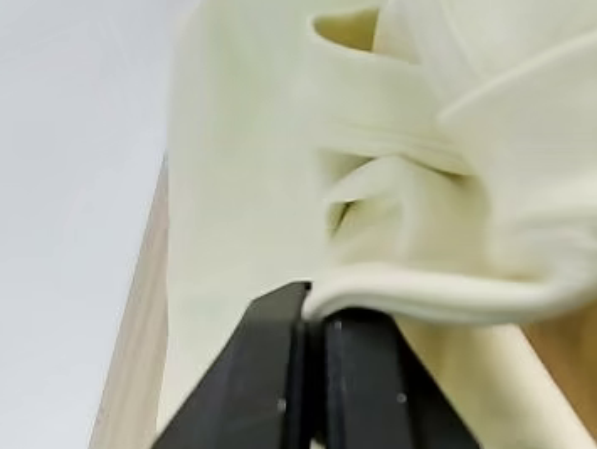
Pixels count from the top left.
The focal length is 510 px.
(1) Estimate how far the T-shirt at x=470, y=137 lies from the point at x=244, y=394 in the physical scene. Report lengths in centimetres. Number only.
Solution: 6.5
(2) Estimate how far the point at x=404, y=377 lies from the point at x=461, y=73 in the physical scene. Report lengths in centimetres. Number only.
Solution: 6.5
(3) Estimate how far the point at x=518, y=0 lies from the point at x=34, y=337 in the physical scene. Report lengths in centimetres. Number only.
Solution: 51.1
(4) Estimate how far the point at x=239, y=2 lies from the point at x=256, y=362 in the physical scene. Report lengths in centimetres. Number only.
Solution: 14.8
